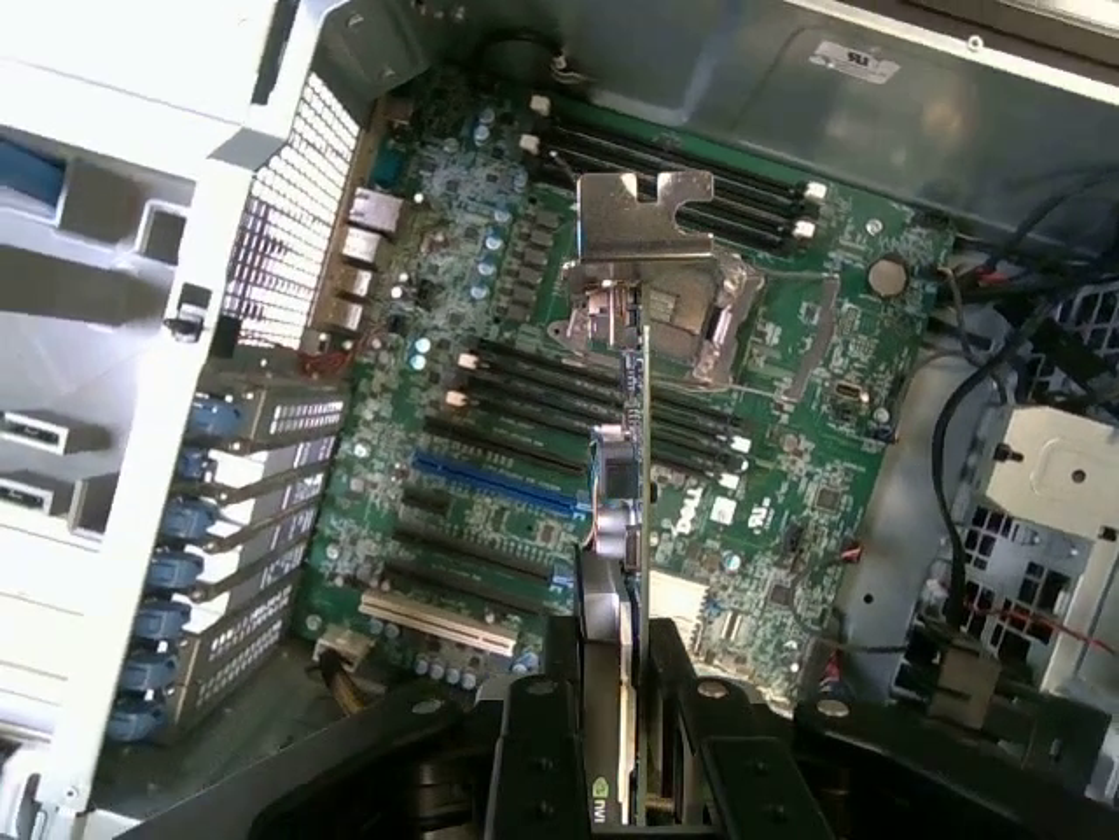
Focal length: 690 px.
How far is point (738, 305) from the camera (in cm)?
35.6
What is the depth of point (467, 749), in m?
0.097
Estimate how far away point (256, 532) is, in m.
0.300
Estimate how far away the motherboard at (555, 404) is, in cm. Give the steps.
True span ≈ 28.6 cm
Edges: (361, 348), (869, 496)
Span in pixels = √((869 - 361)² + (496 - 348)²) = 529 px
Depth = focal length · true span / span in pixels = 690 · 28.6 / 529 = 37.3 cm
